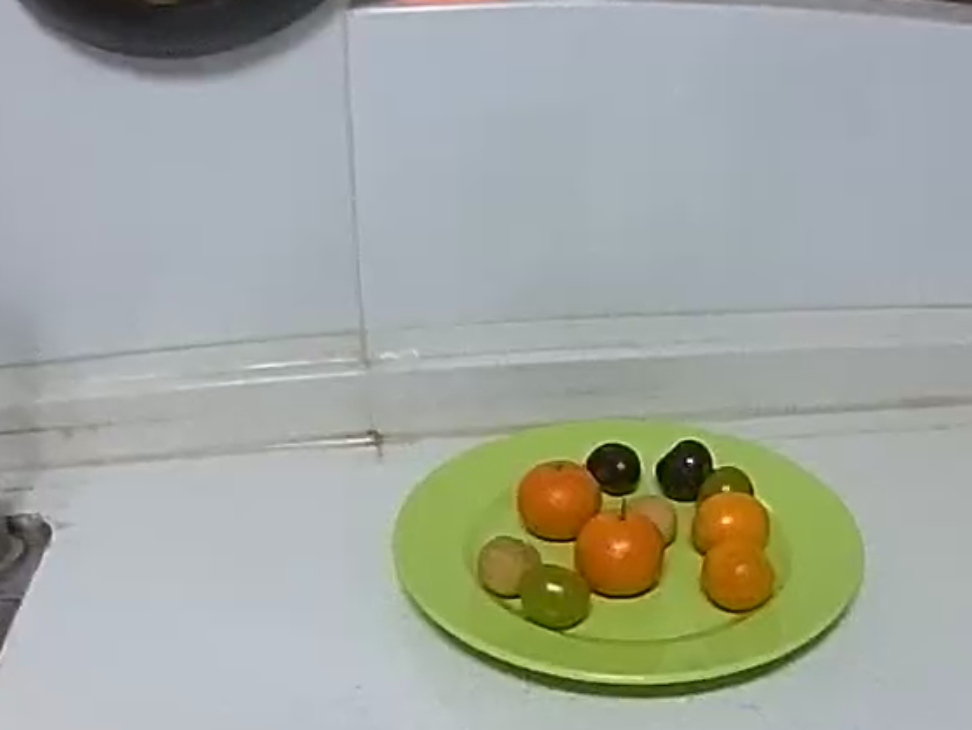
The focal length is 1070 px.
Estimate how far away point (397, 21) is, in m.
0.52
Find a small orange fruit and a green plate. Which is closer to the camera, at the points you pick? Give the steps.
Small orange fruit: at (561, 498), depth ≈ 51.1 cm
Green plate: at (657, 640), depth ≈ 45.5 cm
Compare the depths: 45.5 < 51.1
Answer: green plate
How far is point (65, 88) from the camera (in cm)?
51.0
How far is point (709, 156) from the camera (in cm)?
58.6
